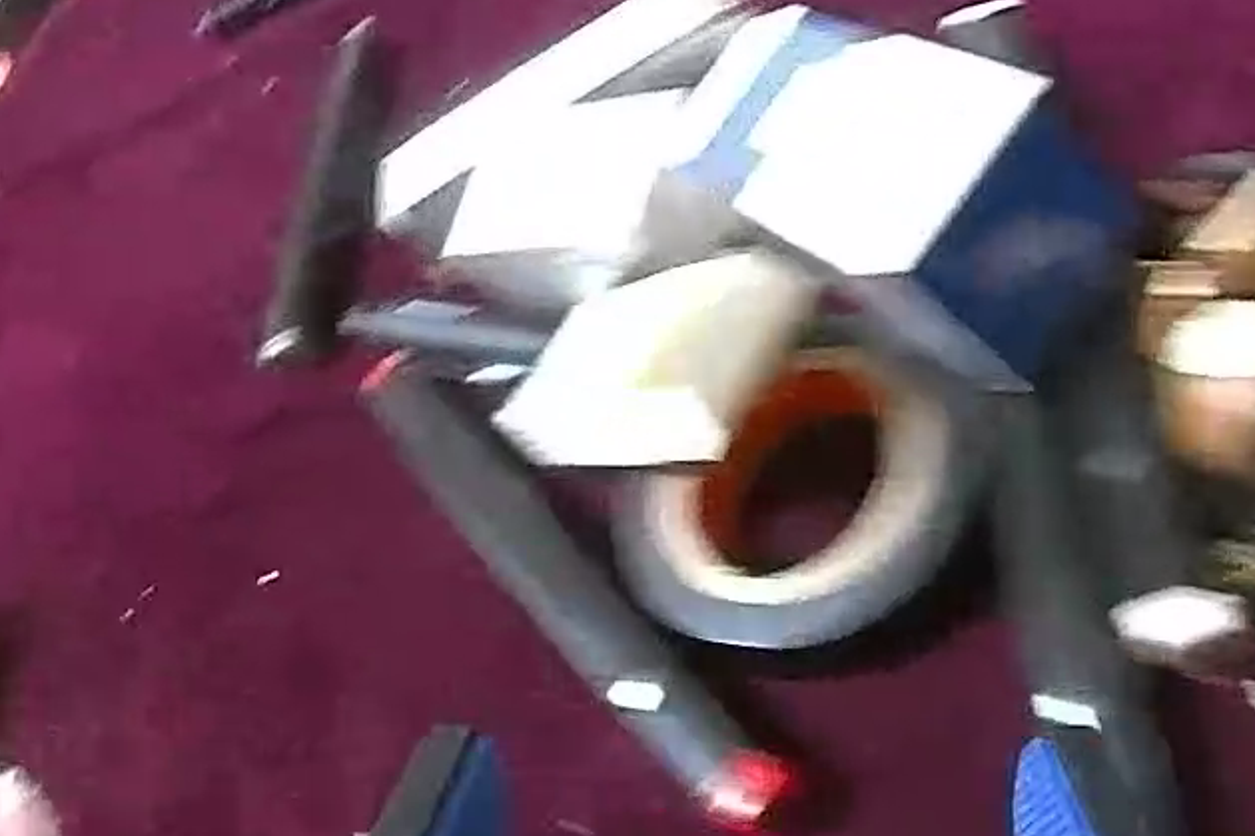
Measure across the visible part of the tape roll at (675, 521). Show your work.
Physical span: about 6.0 cm
Opposite edges: (660, 621), (970, 393)
Apparent span = sqrt((970 - 660)^2 + (621 - 393)^2) = 385 px
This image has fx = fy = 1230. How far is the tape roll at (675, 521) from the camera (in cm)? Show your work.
Depth = focal length * physical span / apparent span = 1230 * 6.0 / 385 = 19.2 cm
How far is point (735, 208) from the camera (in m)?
0.190
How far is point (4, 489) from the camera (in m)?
0.357
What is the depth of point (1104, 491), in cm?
17.1
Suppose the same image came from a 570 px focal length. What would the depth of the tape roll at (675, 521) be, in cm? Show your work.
Depth = focal length * physical span / apparent span = 570 * 6.0 / 385 = 8.9 cm
